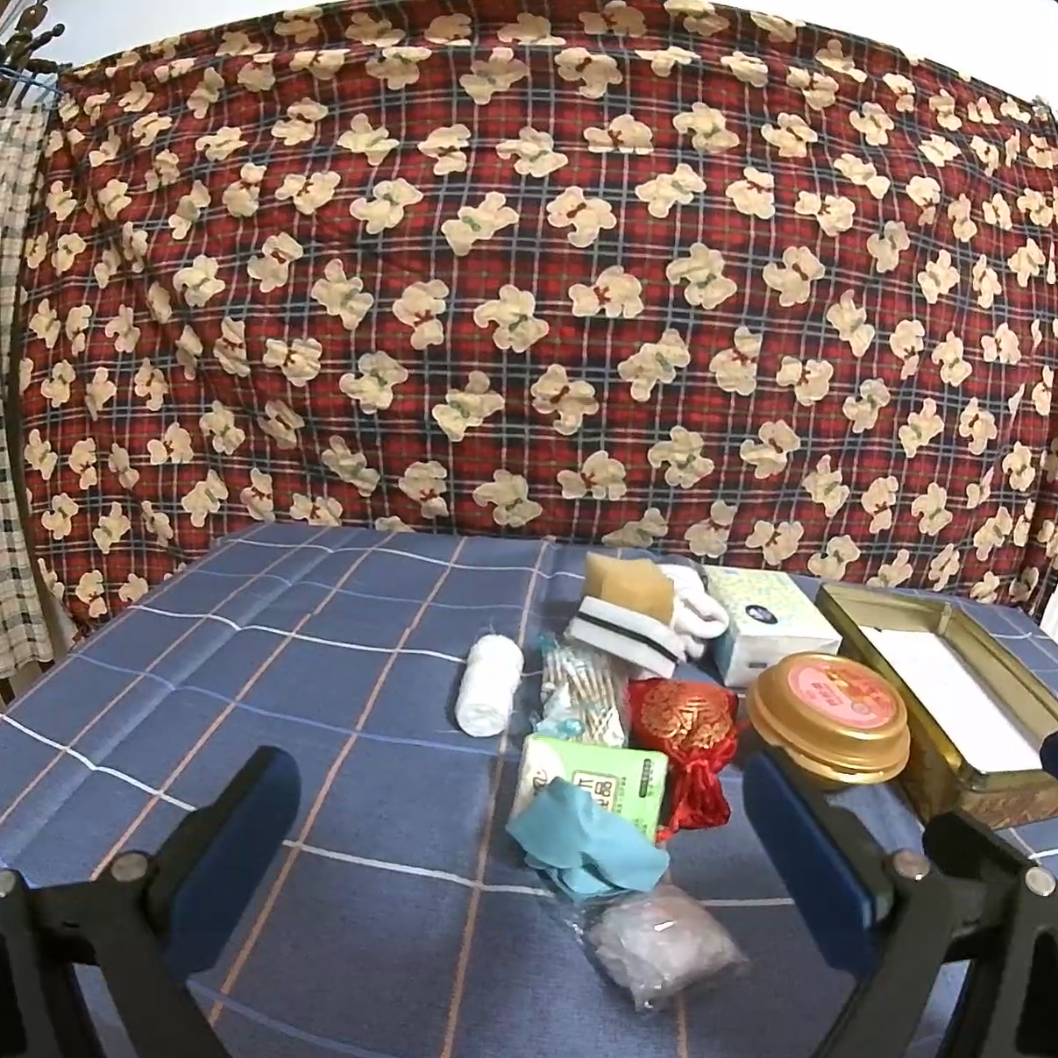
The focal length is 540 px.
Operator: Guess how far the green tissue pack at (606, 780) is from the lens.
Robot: 23.4 cm.
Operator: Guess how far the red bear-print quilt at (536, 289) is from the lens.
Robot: 48.8 cm.
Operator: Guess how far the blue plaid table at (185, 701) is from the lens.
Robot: 30.3 cm.
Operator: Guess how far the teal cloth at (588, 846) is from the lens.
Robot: 19.8 cm.
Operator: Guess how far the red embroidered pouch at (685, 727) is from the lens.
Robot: 29.4 cm.
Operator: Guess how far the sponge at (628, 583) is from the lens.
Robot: 36.5 cm.
